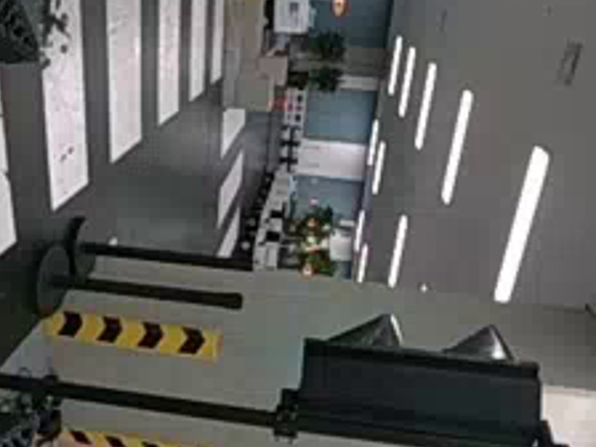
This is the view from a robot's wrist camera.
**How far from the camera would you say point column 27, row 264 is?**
about 2.32 m

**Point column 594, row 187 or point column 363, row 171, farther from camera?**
point column 363, row 171

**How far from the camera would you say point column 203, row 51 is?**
about 5.24 m

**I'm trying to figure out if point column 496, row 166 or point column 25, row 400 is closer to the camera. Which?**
point column 25, row 400

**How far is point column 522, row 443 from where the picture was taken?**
about 1.73 m

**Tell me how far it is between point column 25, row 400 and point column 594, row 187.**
about 3.11 m

